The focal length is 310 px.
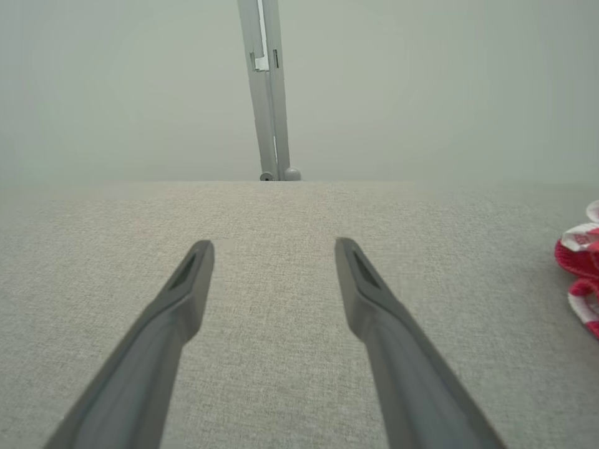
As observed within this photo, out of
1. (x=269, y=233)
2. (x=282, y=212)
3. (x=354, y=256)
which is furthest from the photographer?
(x=282, y=212)

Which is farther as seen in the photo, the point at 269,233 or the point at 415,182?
the point at 415,182

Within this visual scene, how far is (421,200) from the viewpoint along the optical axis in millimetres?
366

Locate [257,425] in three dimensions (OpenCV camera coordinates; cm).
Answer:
(-2.3, 11.1, 16.8)

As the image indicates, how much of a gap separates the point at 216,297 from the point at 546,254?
276 millimetres

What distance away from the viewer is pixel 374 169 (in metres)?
0.74

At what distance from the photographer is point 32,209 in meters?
0.40

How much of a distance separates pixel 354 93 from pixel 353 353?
0.57 meters

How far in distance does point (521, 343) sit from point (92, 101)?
0.90 metres

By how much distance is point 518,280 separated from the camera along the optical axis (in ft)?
0.83

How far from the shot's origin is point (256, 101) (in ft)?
2.19

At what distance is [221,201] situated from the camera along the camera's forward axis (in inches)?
15.13

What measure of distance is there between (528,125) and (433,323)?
61.3 centimetres

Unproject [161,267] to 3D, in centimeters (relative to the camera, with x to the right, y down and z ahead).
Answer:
(-12.6, 4.0, 27.1)

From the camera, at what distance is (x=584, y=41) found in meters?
0.55

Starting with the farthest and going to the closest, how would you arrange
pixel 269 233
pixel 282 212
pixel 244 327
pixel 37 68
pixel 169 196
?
pixel 37 68 > pixel 169 196 > pixel 282 212 > pixel 269 233 > pixel 244 327

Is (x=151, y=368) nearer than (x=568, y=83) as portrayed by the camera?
Yes

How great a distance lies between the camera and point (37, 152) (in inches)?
31.56

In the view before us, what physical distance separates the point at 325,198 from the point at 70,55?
0.71 m

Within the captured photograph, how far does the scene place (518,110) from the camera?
0.63 metres

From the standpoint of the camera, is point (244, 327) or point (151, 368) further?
point (244, 327)

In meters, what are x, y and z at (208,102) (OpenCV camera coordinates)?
(-0.204, -0.275, 0.677)

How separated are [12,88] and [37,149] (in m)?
0.17
